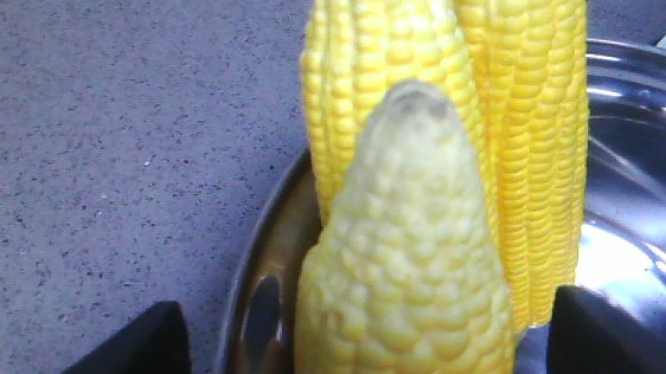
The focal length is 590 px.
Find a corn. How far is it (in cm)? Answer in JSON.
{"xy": [404, 330], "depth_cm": 9.5}
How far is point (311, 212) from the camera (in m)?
0.174
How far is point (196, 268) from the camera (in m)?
0.299
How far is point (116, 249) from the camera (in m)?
0.299
